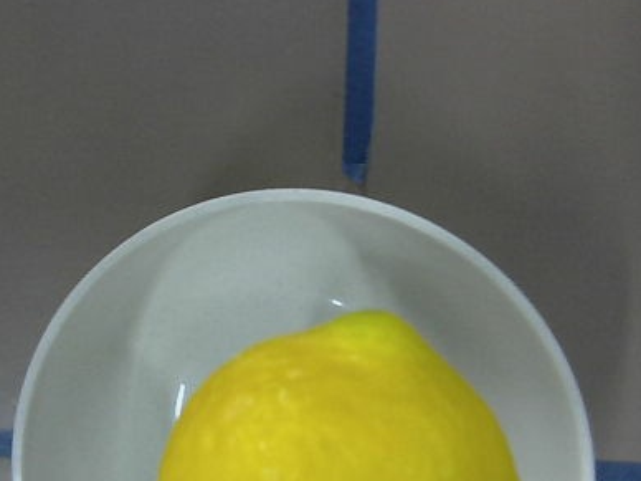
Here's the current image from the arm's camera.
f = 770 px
Point (156, 85) or point (342, 324): which one is nearer the camera? point (342, 324)
Report the point-to-point distance between point (342, 324) and point (603, 164). Give it in inches. Digits only. 4.8
Distance of point (80, 275) relative to point (514, 70)? Give it in inches. Digits only. 6.5
Distance of point (514, 70) from the lens? Give it in inches. Digits only. 10.4
the depth at point (80, 275)? Give it in inches. Digits only. 10.6
In this picture, how far from the camera is point (192, 136)? Give it in inches. Digits only. 10.5
